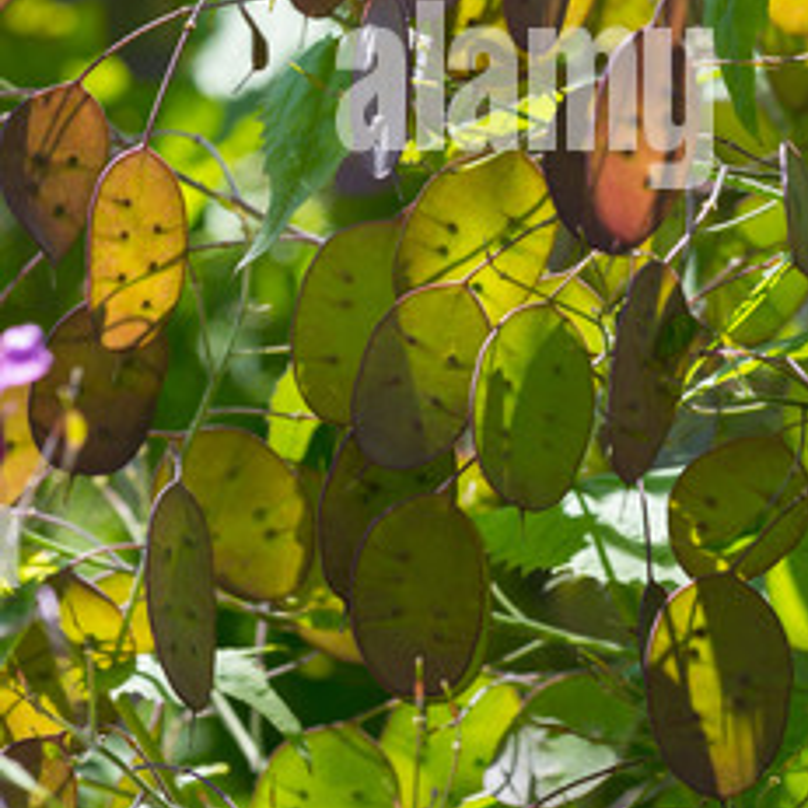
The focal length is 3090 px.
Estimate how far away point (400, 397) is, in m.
0.61
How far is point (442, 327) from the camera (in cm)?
61.1
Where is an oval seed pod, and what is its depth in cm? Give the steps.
Pixel: (718, 683)
Edge pixels: (718, 575), (722, 795)
Span in the image = √((722 − 718)² + (795 − 575)²) = 220 px
Actual span ≈ 4.3 cm
Depth = focal length × actual span ÷ span in the image = 3090 × 4.3 ÷ 220 = 60.4 cm
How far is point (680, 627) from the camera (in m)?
0.60
